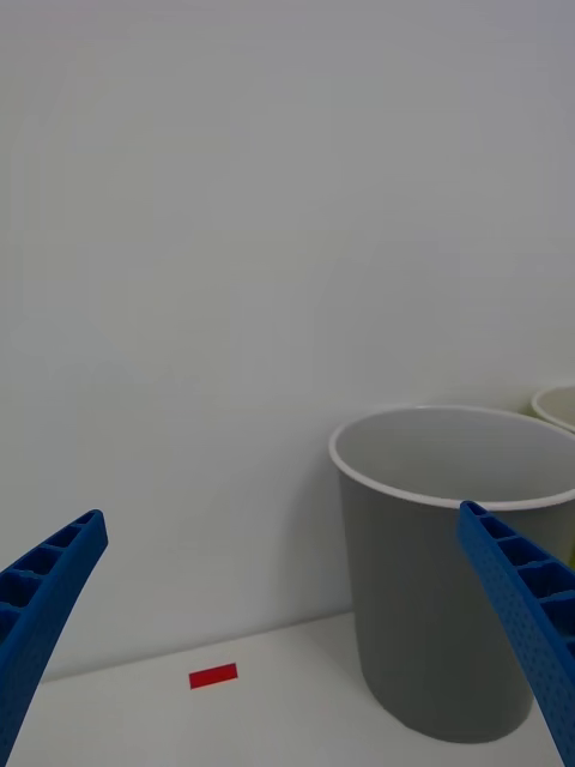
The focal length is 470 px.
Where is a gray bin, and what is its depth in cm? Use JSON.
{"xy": [445, 563], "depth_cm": 32.0}
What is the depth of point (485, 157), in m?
0.449
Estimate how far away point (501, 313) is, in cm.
49.1
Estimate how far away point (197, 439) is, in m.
0.440
